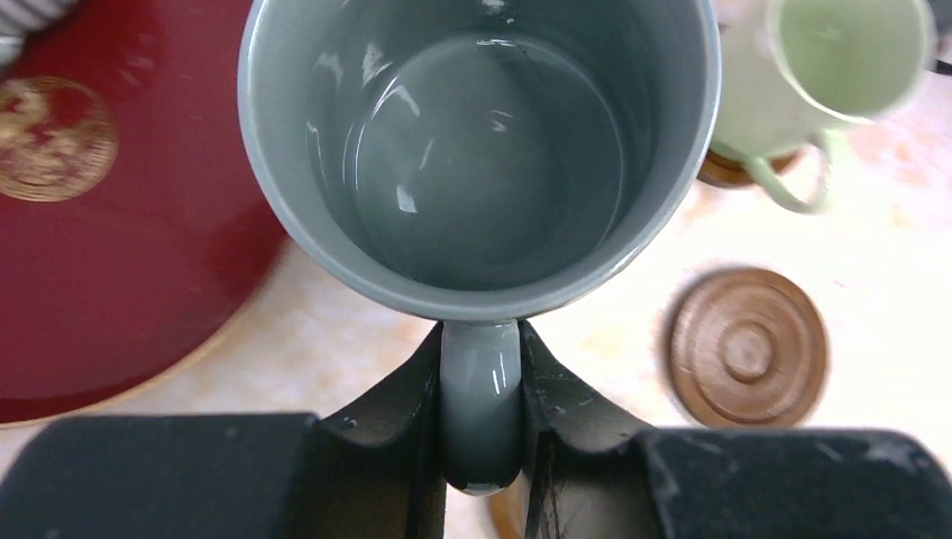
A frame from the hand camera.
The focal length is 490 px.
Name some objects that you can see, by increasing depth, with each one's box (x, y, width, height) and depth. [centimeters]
dark red round tray: [0, 0, 284, 423]; 26.8 cm
light green mug: [711, 0, 224, 213]; 28.4 cm
brown wooden coaster: [668, 268, 159, 160]; 31.3 cm
brown wooden coaster: [697, 149, 102, 40]; 31.4 cm

